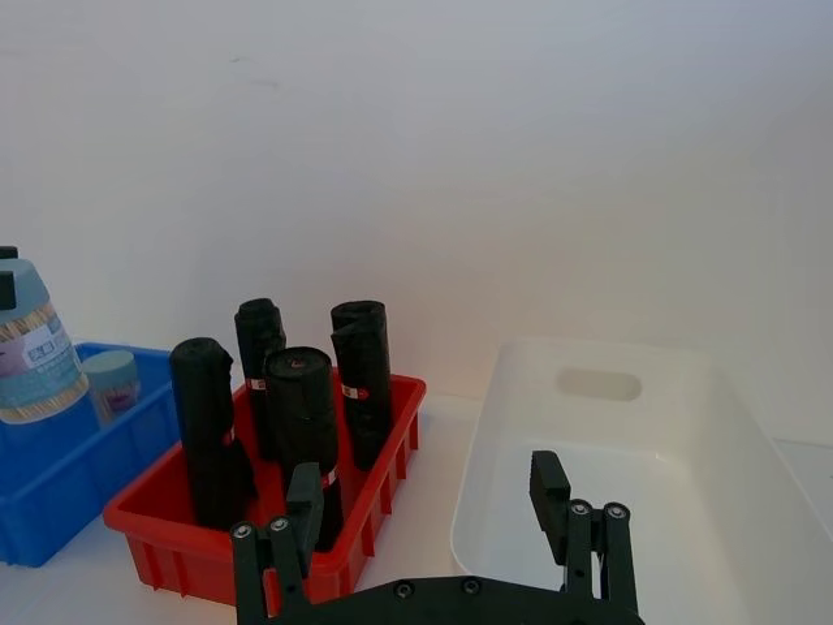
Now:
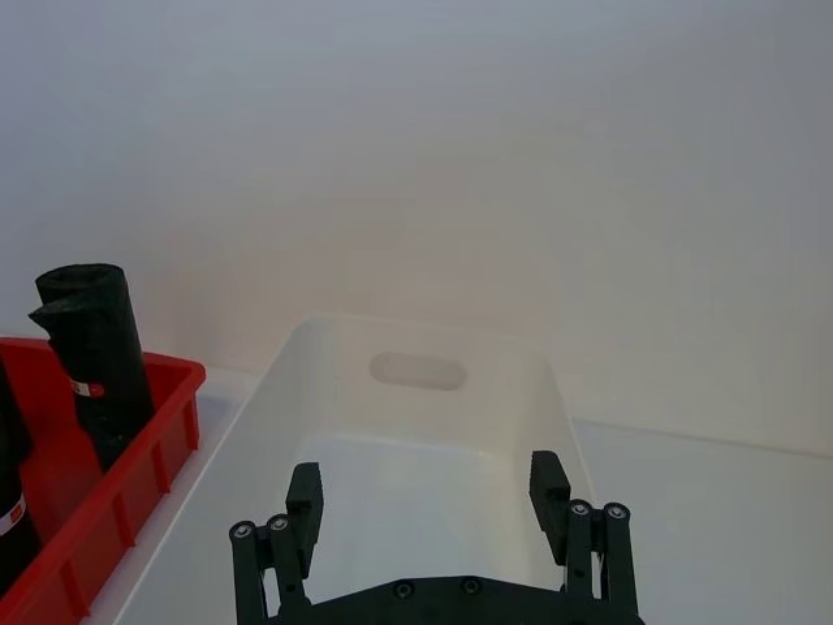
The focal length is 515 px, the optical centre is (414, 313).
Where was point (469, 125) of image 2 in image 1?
[635, 180]
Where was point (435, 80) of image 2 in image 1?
[605, 148]
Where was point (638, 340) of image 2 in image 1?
[804, 356]
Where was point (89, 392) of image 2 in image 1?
[357, 395]
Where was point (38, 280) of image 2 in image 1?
[332, 311]
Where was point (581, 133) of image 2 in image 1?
[735, 178]
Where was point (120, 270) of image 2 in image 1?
[381, 304]
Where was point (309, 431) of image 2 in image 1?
[506, 436]
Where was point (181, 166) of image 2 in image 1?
[399, 229]
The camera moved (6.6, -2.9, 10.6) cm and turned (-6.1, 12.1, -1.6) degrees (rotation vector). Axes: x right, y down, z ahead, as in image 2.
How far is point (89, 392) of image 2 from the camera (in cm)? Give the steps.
Same point in image 1: (357, 395)
Lens distortion: small
With the camera's turn undone = (357, 395) rotated by (6.1, -12.1, 1.6) degrees = (242, 339)
Parallax in x = 242 − 89 = 153 px
Pixels from centre = 242 − 414 = -172 px
Depth = (focal length × move right − pixels from centre × move ahead) / parallax = (515 × 6.6 − (-172) × 10.6) / 153 = (3399 − (-1823.2)) / 153 = 5222.2 / 153 = 34.1 cm
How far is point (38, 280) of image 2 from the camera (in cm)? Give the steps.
Same point in image 1: (332, 311)
Lens distortion: small
With the camera's turn undone = (332, 311) rotated by (6.1, -12.1, 1.6) degrees = (215, 250)
Parallax in x = 215 − 38 = 177 px
Pixels from centre = 215 − 414 = -199 px
Depth = (focal length × move right − pixels from centre × move ahead) / parallax = (515 × 6.6 − (-199) × 10.6) / 177 = (3399 − (-2109.4)) / 177 = 5508.4 / 177 = 31.1 cm
